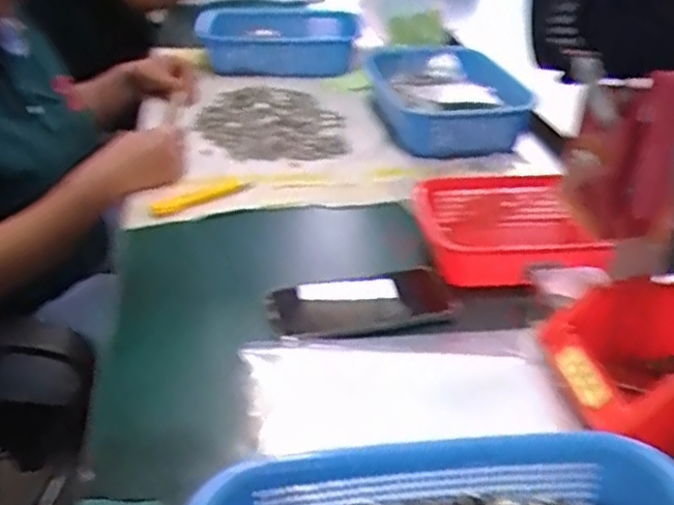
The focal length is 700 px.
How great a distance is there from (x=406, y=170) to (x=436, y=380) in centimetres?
42.3

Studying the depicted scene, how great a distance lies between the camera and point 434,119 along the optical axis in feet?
3.051

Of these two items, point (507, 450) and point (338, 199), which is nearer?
point (507, 450)

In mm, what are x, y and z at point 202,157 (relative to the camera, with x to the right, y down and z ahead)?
(-179, -126, 931)

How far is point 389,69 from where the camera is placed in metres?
1.095

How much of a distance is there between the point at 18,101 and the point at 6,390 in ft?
1.265

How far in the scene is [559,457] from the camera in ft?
1.402

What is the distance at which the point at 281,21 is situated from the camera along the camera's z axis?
54.23 inches

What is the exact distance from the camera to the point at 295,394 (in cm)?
50.8

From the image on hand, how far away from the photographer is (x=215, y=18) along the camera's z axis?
122.0 cm

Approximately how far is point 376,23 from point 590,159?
74.5 cm

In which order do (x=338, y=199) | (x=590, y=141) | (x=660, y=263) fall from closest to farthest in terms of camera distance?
(x=590, y=141) < (x=660, y=263) < (x=338, y=199)

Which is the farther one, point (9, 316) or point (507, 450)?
point (9, 316)

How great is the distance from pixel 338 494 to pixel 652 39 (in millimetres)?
349

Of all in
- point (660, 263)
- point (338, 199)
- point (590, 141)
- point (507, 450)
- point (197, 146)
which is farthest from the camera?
point (197, 146)

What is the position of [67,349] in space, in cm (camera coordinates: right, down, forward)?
(-33.1, 11.9, 86.0)

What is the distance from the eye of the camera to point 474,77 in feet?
3.534

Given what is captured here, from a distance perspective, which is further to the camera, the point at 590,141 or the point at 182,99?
the point at 182,99

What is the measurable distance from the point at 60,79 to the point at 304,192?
493 mm

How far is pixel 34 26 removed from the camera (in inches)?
34.49

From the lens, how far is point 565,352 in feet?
1.776

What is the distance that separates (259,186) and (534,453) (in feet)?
1.683

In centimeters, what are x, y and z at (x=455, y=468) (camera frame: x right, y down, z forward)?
(7.2, 13.1, 42.3)
